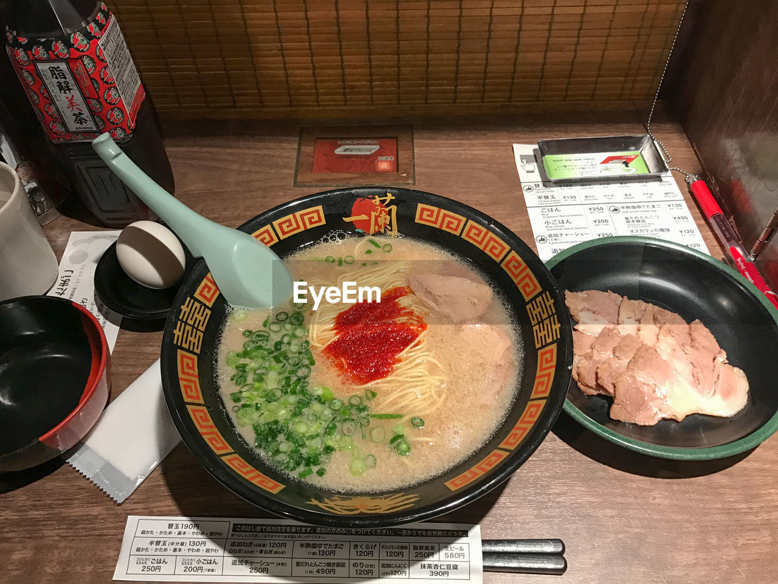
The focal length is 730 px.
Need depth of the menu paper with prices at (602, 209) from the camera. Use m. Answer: 0.528m
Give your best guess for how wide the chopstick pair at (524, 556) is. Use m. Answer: 0.017m
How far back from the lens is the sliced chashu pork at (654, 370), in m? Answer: 0.418m
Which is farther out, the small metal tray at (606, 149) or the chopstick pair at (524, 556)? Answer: the small metal tray
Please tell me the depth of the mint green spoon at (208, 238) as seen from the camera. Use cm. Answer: 41.5cm
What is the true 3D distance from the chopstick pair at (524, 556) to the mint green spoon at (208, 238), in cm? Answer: 24.1cm
